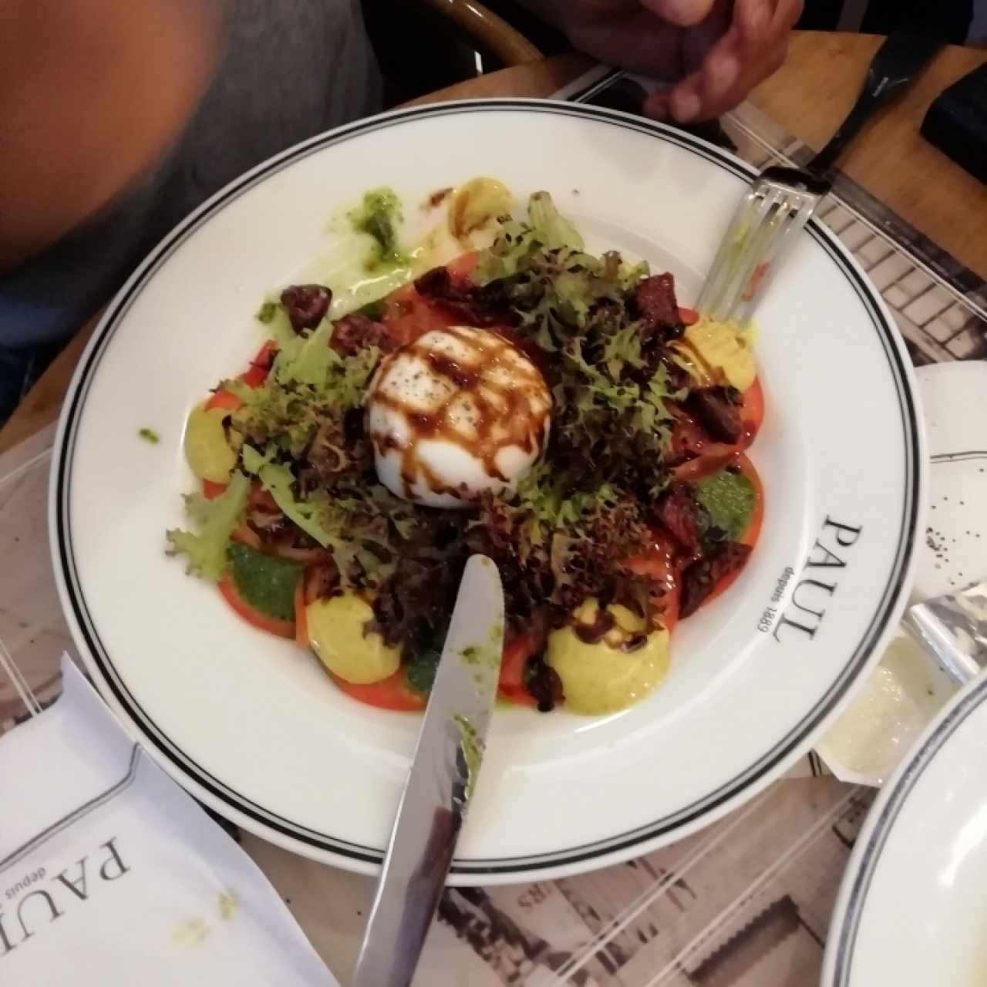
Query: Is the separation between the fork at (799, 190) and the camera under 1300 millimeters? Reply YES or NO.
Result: YES
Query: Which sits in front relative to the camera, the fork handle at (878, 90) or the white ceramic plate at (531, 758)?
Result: the white ceramic plate
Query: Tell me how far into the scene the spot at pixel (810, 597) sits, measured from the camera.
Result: around 469 millimeters
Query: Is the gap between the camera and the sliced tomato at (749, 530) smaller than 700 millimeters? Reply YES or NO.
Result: YES
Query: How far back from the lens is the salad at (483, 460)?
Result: around 505 millimeters
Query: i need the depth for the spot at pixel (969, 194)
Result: around 554 millimeters
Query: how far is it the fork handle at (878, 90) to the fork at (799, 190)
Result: around 70 millimeters
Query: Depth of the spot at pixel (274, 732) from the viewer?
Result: around 463 millimeters
